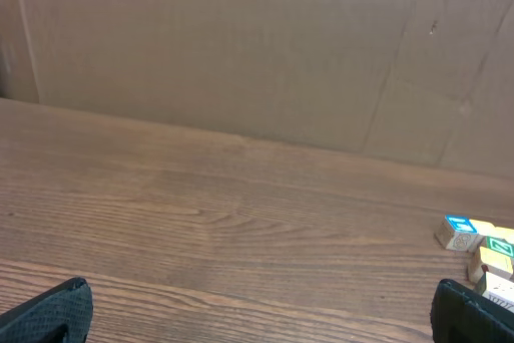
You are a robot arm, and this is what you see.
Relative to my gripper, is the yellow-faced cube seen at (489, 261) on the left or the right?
Right
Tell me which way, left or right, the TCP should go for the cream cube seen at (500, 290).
Right
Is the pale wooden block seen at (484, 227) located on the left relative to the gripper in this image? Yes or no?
No
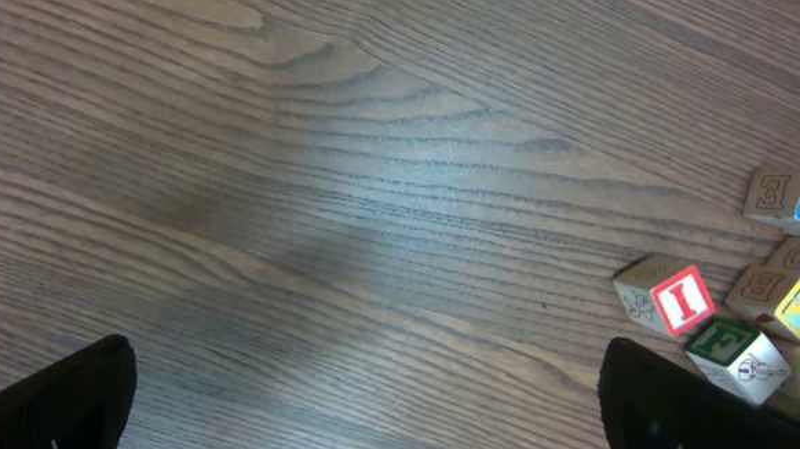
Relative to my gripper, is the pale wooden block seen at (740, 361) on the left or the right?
Right
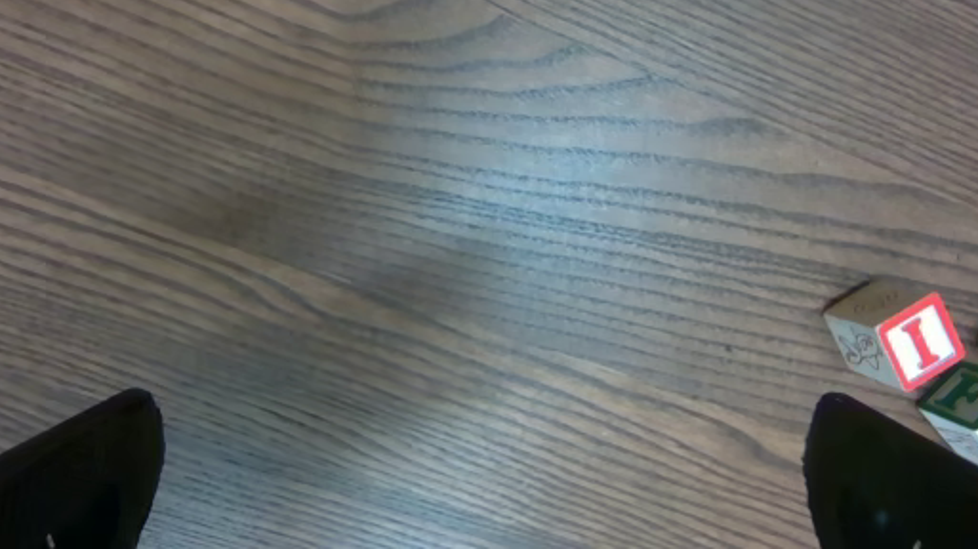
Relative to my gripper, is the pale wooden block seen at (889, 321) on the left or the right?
Right
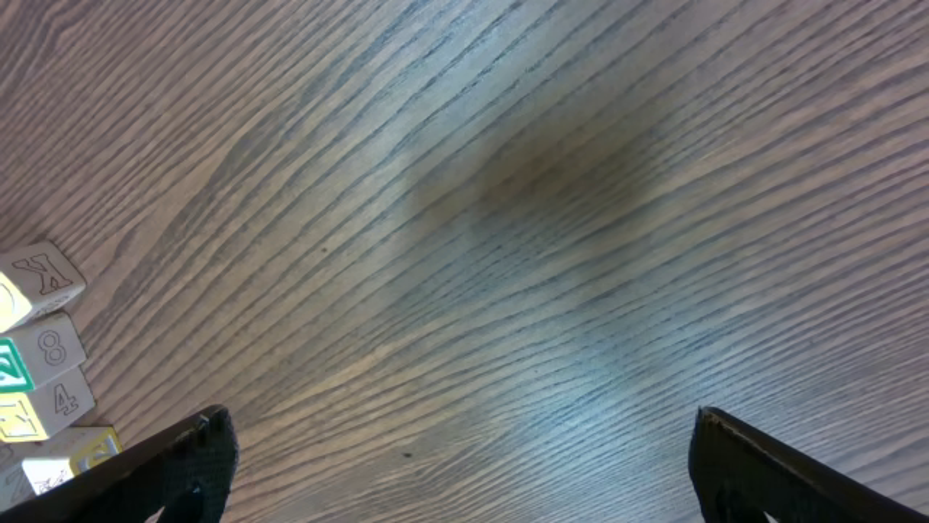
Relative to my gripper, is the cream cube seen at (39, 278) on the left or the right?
Left
